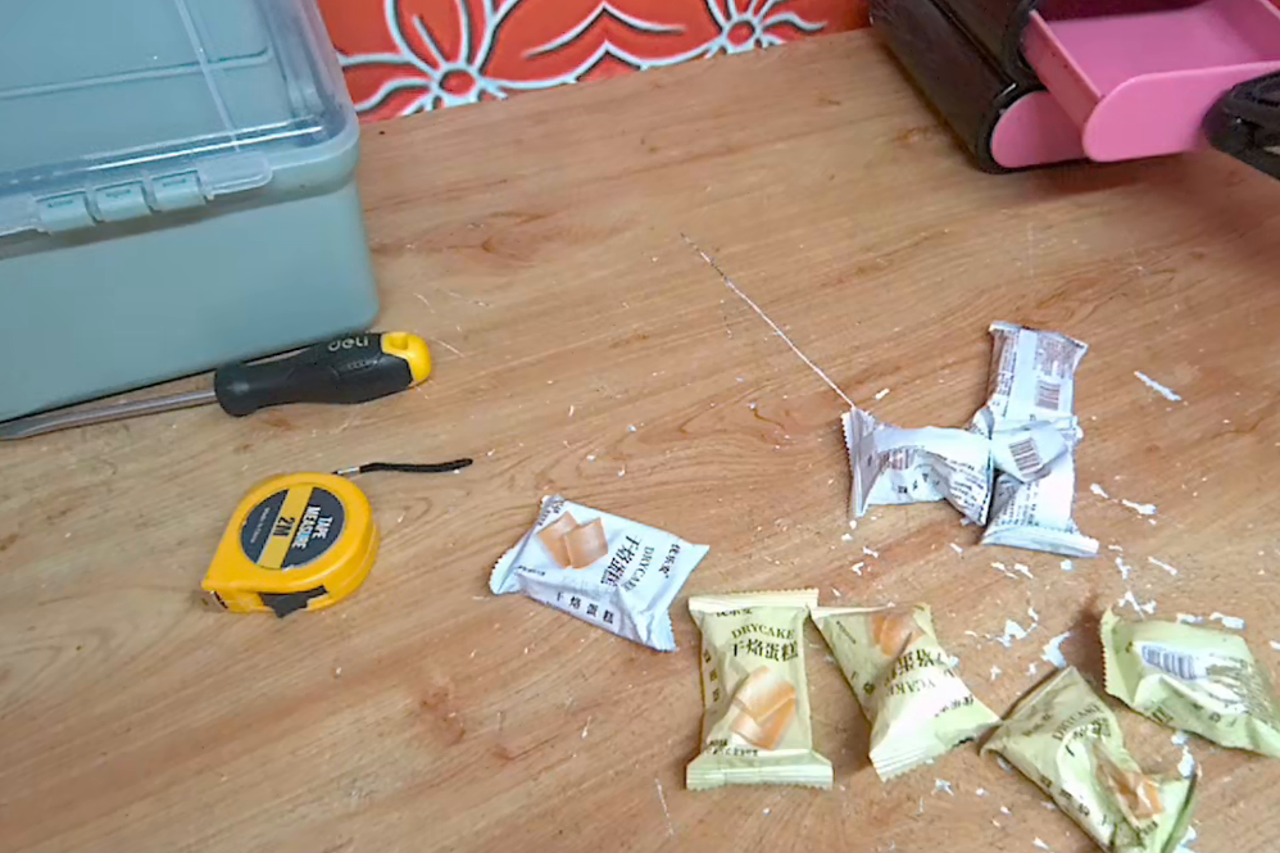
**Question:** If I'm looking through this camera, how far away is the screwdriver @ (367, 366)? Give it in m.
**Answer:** 0.419 meters

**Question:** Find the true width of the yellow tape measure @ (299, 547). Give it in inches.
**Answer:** 2.5 inches

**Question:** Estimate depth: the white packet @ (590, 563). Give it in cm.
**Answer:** 36.4 centimeters

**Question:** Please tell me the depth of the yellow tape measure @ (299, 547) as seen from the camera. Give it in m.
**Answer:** 0.355 meters

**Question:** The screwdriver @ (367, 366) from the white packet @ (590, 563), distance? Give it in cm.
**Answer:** 15.6 centimeters

